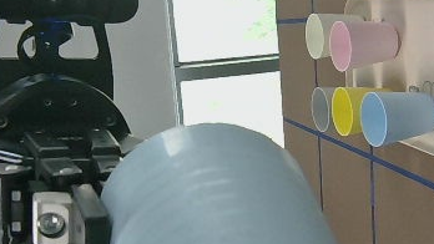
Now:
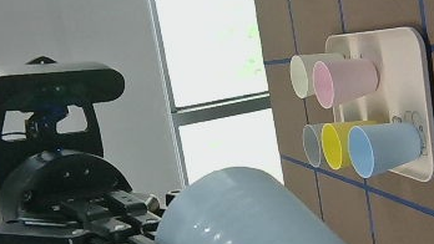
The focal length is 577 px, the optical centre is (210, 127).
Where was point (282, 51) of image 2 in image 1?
[297, 11]
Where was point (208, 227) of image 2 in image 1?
moved
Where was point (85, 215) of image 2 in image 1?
moved
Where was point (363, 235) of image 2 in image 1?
[362, 206]
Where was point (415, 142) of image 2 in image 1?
[432, 114]
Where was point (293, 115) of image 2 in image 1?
[303, 77]
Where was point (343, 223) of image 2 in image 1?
[342, 192]
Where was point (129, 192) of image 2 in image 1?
moved
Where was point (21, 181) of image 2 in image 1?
moved
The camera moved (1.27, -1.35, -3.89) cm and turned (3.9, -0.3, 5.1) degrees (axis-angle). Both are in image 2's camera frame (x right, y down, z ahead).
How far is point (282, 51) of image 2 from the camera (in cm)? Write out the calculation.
Match in image 1: (297, 11)
Lens distortion: small
Corrected for the turn = (297, 11) rotated by (-3.9, 0.3, -5.1) degrees = (290, 44)
Parallax in x = 290 - 282 = 8 px, too small to triangulate
Estimated depth ≈ 133.0 cm
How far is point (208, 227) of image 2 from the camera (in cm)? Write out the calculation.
Match in image 1: it moved, so can't triangulate
Estimated depth ≈ 24.9 cm
